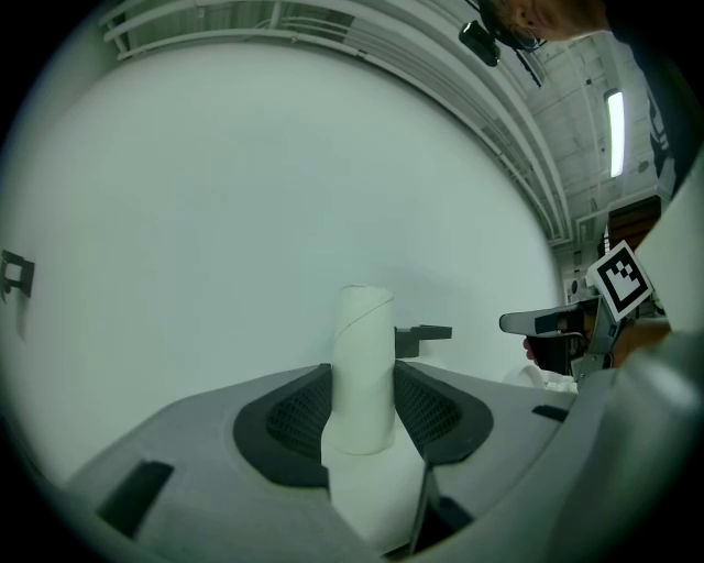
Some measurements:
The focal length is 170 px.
(1) How far back from the lens is pixel <440, 255>?
Solution: 43.4 cm
(2) From the camera's viewpoint, is pixel <310, 135> closer in than pixel <292, 328>?
Solution: No
(3) Tell me if pixel <294, 134> is nearer to the camera than 15 cm.
Solution: No
